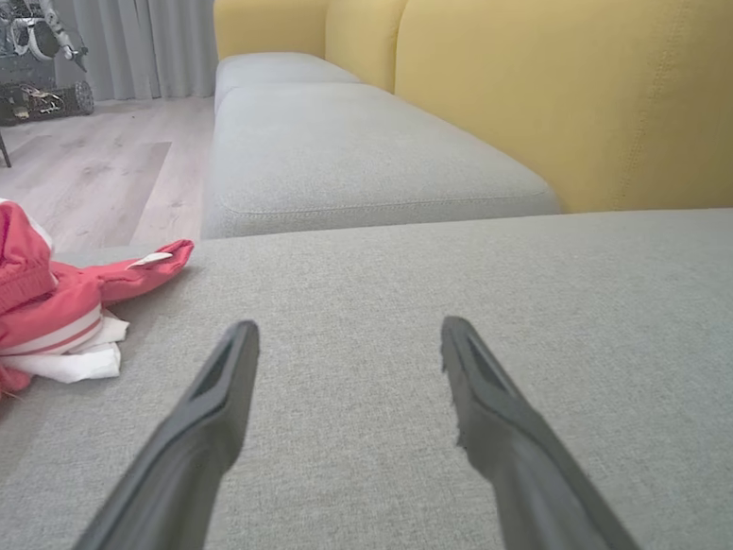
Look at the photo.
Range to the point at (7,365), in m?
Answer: About 0.264 meters.
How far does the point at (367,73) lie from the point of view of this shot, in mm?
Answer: Close to 1872 millimeters.
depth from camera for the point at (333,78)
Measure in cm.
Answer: The camera is 177.7 centimeters from the point at (333,78).
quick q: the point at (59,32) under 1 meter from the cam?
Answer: No
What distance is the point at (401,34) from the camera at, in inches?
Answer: I'd estimate 60.7 inches.
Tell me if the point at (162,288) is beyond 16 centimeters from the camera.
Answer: Yes
